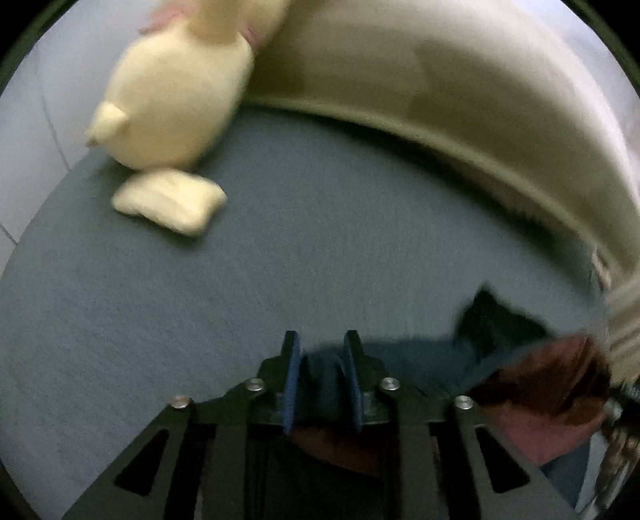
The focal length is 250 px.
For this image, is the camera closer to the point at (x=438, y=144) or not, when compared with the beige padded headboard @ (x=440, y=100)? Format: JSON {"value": false}
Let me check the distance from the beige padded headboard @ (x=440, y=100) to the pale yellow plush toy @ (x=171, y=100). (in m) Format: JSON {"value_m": 0.293}
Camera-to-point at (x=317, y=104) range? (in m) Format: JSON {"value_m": 0.284}
